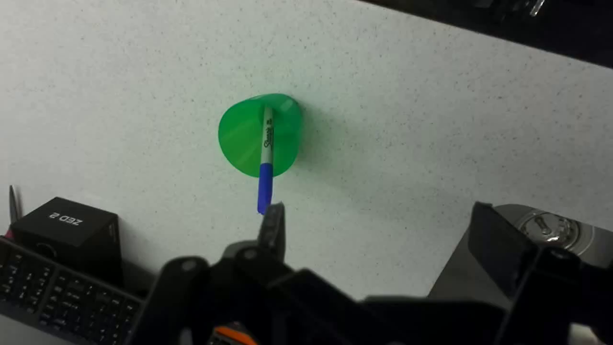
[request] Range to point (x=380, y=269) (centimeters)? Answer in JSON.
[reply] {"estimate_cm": 46.8}
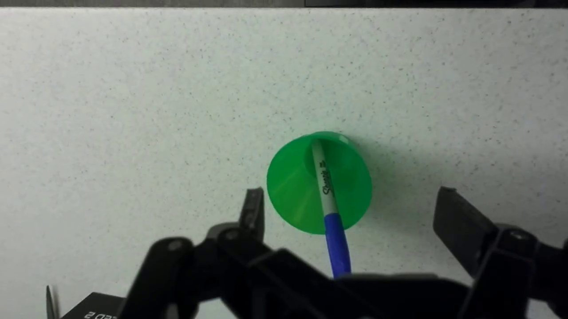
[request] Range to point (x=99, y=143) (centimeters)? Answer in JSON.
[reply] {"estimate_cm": 38.0}
